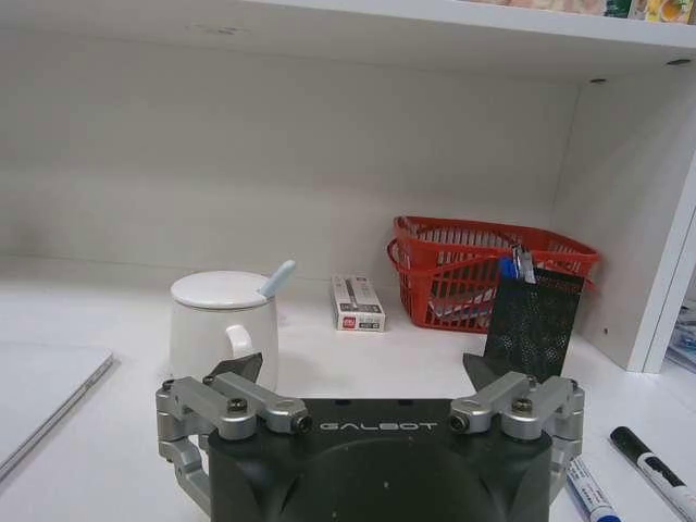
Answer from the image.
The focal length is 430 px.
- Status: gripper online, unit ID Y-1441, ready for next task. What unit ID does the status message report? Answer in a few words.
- Y-1441
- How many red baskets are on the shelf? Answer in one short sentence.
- There is one red basket.
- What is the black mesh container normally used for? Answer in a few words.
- Holding pens and pencils
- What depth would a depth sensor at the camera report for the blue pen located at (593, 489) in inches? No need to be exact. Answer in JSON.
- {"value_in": 11}
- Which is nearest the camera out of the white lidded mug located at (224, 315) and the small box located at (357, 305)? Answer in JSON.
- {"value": "white lidded mug"}
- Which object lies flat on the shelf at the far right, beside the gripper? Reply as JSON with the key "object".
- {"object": "black marker"}
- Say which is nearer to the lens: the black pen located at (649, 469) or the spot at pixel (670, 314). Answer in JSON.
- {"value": "black pen located at (649, 469)"}
